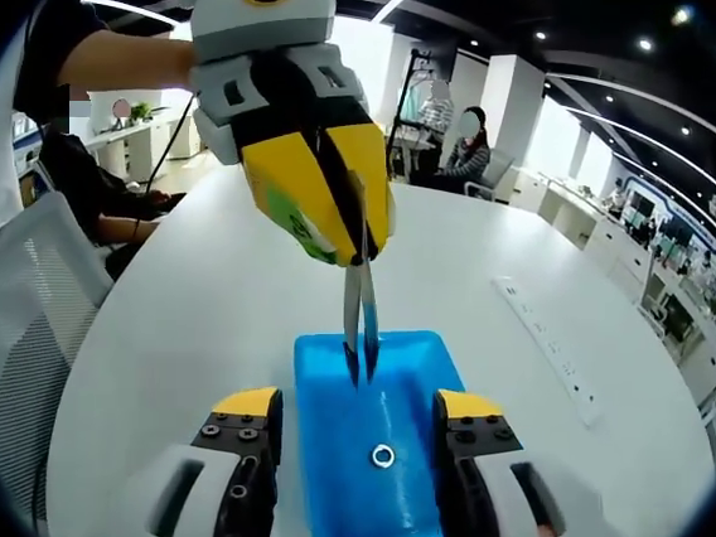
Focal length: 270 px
- Estimate how far from the lens the point at (300, 235) is.
- 83 mm
- does the point at (367, 235) sit further than 170 mm away from the lens
- No
- From the point at (422, 294), how far is the point at (369, 52)?
- 4231 mm
- Find the real distance, not the image one, between the point at (300, 235) and the point at (415, 443).
- 192 mm
- Would you say the point at (299, 183) or the point at (369, 52) is farther from the camera?
- The point at (369, 52)
